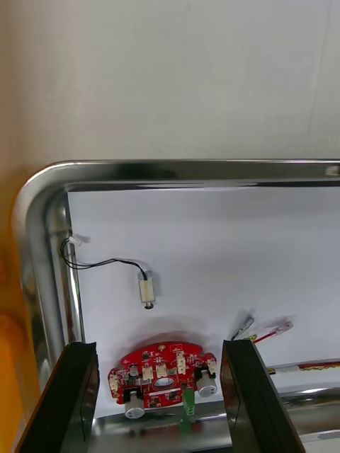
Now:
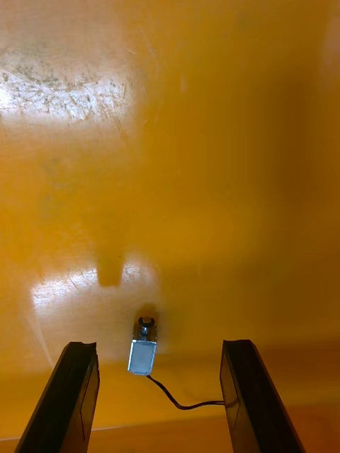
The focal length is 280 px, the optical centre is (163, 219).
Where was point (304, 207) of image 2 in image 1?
out of view
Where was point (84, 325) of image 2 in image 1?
out of view
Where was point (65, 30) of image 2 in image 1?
out of view
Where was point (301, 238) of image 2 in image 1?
out of view
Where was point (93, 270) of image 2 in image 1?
out of view
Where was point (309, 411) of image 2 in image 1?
out of view
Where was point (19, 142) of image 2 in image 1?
out of view
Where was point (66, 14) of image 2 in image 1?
out of view
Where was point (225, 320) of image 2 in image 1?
out of view
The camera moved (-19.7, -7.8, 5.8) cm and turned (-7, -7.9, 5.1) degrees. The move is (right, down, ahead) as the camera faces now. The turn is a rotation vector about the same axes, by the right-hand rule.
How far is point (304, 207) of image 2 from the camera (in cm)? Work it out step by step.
Match in image 1: out of view, so can't triangulate
Depth by eye ≈ 10.5 cm
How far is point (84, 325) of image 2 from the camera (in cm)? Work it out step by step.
Match in image 1: out of view, so can't triangulate
Depth by eye ≈ 12.5 cm
